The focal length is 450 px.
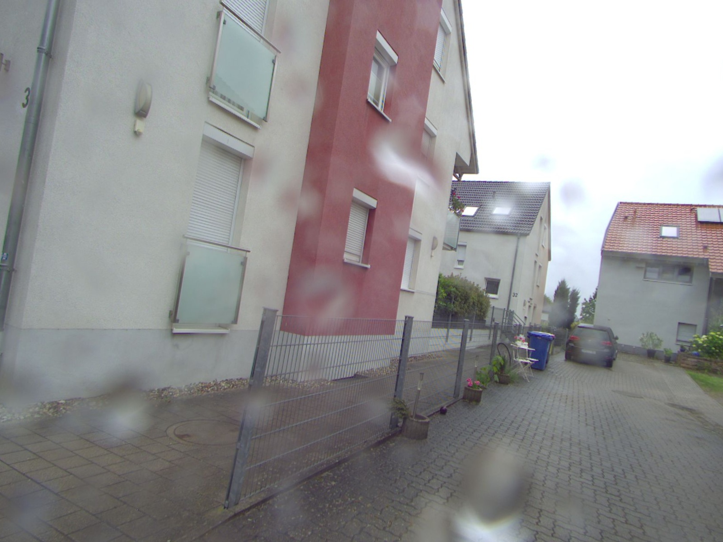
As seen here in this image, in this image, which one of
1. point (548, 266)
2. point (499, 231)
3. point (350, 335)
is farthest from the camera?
point (548, 266)

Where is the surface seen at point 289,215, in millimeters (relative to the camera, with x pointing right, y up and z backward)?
(-1154, 860, -7312)

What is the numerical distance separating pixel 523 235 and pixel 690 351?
376 inches

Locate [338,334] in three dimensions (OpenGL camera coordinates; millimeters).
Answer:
(-403, -1099, -7947)

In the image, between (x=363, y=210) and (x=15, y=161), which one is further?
(x=363, y=210)

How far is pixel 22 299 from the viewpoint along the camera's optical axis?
4.36 meters

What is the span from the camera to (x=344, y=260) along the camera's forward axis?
788cm

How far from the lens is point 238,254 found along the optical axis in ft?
21.4

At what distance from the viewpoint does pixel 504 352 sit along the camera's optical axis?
992 cm

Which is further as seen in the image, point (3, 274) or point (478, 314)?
point (478, 314)

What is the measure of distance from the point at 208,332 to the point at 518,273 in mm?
21343

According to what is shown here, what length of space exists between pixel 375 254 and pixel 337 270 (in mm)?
1315

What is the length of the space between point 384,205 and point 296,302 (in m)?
2.81

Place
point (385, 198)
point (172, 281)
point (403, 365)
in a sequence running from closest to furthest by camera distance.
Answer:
point (172, 281) → point (385, 198) → point (403, 365)

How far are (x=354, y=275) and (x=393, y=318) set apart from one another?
2014 mm

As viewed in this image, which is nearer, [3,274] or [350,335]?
[3,274]

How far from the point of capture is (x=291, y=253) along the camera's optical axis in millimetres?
7439

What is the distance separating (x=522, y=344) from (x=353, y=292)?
16.6ft

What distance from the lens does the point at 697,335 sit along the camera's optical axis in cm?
2368

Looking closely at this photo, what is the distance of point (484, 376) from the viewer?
834 cm

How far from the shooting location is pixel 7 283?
14.2 feet

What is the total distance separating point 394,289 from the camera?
9748 millimetres

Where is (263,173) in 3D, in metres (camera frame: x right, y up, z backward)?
(-1.44, 1.38, -6.74)
